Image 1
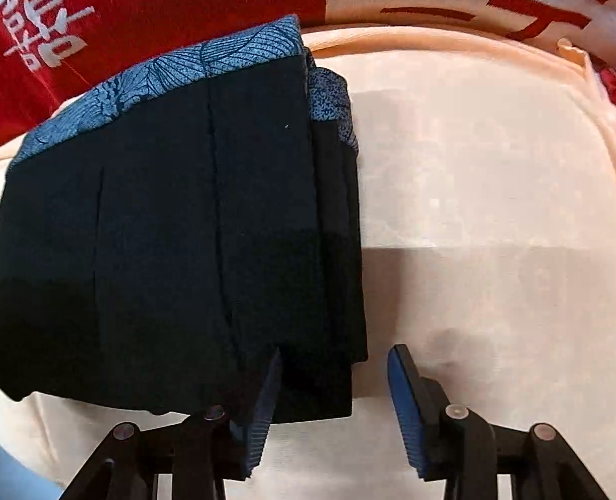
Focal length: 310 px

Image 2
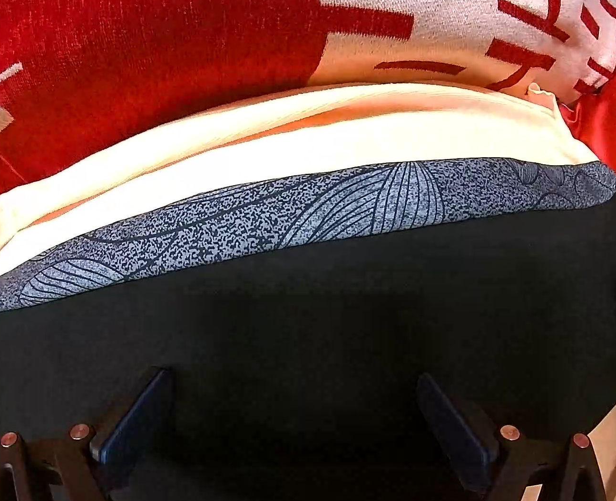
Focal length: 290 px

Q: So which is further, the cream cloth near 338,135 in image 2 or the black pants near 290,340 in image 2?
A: The cream cloth, I'd say.
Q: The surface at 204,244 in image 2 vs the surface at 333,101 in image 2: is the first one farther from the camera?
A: No.
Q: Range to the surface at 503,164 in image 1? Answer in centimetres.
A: Somewhere near 15.8 centimetres.
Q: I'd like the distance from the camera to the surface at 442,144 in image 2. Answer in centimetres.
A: Around 16.0 centimetres.
